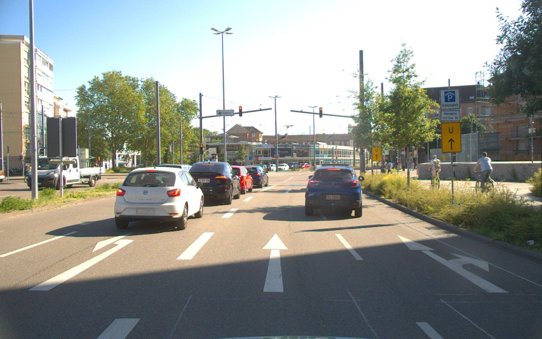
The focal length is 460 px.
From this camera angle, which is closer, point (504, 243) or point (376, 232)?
point (504, 243)

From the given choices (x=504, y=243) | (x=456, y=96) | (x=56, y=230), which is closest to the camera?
(x=504, y=243)

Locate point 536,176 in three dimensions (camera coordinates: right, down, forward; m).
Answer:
(11.52, 0.43, 20.09)

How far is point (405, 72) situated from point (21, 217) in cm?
1546

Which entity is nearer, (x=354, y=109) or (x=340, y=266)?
(x=340, y=266)

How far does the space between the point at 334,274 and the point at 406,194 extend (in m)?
11.4

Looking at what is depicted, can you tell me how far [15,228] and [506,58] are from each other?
37.5 ft

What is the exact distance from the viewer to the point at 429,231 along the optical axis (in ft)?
36.2

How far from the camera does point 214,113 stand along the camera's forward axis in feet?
127

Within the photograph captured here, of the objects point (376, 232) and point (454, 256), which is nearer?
point (454, 256)

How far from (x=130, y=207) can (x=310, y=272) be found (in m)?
5.33

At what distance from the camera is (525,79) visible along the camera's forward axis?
8554mm

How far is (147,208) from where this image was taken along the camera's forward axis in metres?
10.5

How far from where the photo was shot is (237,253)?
26.4 feet

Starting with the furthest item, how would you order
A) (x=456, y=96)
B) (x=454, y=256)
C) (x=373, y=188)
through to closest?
(x=373, y=188), (x=456, y=96), (x=454, y=256)

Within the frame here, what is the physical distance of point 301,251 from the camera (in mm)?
8358

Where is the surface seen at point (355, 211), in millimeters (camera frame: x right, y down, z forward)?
(2425, 1293, 13754)

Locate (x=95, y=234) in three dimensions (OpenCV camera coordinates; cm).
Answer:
(-402, 143, 1018)

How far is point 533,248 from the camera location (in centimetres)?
808

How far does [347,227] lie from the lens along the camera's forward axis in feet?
38.1

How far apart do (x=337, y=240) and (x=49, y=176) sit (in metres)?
25.4

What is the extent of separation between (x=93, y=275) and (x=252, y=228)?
17.2 ft

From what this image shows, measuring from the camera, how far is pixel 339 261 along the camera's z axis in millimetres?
7463
